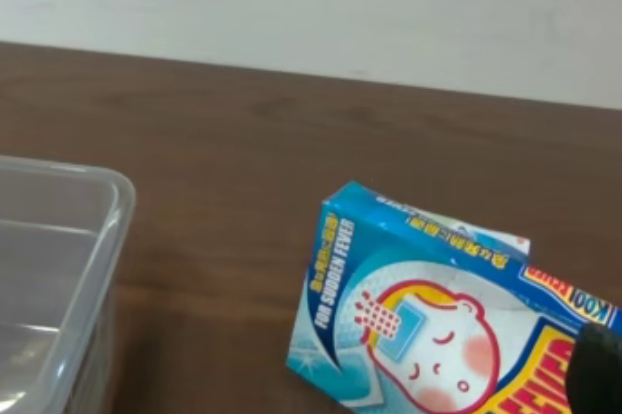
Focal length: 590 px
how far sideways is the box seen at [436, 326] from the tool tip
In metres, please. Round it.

Maybe 0.06 metres right.

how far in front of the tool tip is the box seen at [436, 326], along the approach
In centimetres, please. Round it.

About 11 centimetres.

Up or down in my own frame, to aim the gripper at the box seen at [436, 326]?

Move the gripper down.

